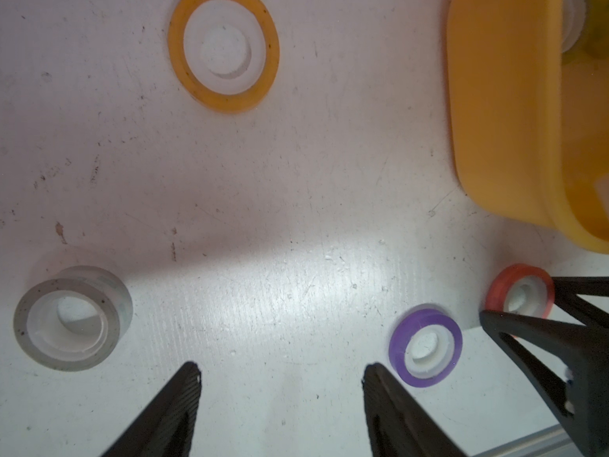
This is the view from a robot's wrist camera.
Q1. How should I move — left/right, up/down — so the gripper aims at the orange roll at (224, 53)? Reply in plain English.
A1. Approximately 2.8 centimetres left and 10.2 centimetres up.

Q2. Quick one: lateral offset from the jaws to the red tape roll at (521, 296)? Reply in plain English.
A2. Maybe 18.0 centimetres right.

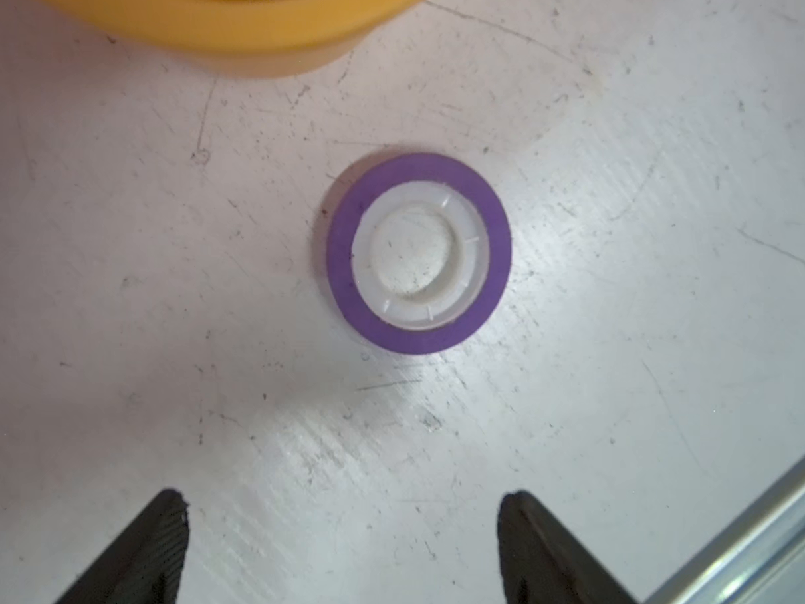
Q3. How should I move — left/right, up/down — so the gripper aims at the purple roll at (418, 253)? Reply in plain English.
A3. Approximately 2.3 centimetres right and 3.1 centimetres up.

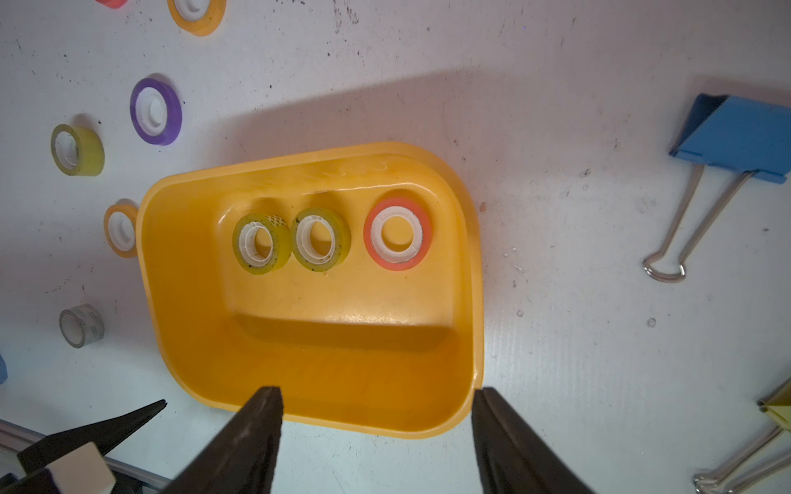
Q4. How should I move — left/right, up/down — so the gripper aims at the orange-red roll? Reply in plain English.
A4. Approximately 0.8 centimetres right and 0.1 centimetres up.

